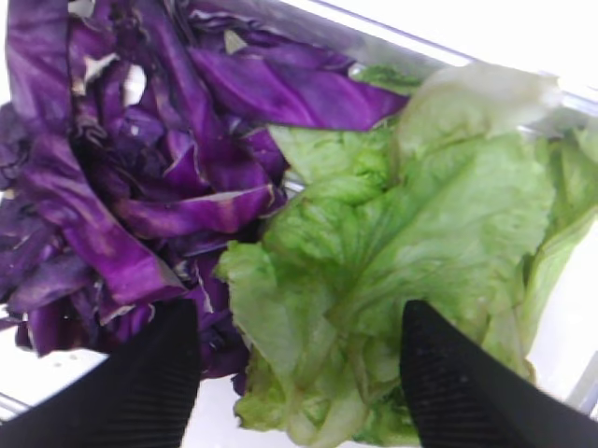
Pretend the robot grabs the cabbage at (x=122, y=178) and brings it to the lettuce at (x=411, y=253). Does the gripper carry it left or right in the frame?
Right
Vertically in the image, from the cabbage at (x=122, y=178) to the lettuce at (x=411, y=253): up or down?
Down
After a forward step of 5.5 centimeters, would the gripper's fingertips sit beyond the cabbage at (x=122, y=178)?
Yes
